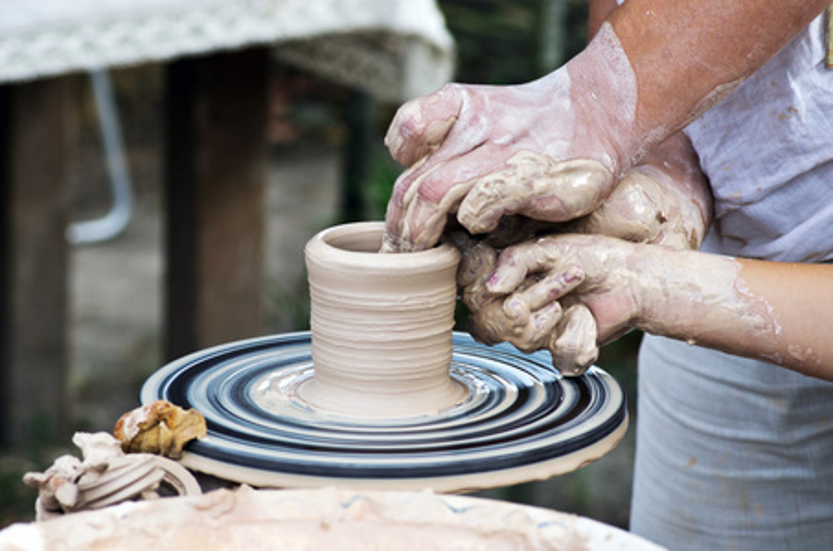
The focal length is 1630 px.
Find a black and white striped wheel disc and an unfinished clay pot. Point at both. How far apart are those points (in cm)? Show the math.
Black and white striped wheel disc: at (388, 450), depth ≈ 93.6 cm
Unfinished clay pot: at (379, 326), depth ≈ 99.3 cm
Difference across the image ≈ 7.0 cm
Depth difference = 99.3 - 93.6 = 5.7 cm
Total distance = sqrt(difference across the image^2 + depth difference^2) = sqrt(7.0^2 + 5.7^2) = 9.0 cm
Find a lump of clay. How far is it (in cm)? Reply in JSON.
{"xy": [105, 478], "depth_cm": 87.6}
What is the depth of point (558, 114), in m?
0.98
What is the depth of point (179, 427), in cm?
94.3
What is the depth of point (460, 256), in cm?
101.9
